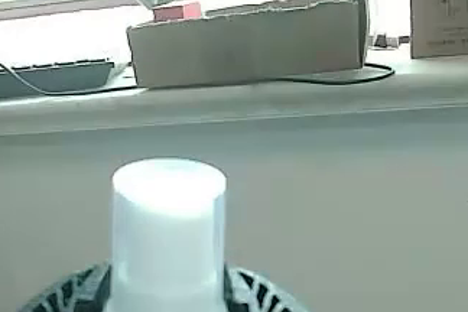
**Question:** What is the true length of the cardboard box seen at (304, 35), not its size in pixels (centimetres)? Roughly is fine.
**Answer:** I'd put the cardboard box seen at (304, 35) at 18 centimetres.

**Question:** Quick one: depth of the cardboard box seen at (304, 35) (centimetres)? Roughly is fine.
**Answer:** It's about 46 centimetres away.

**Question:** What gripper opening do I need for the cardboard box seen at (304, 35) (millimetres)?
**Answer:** 54 millimetres wide.

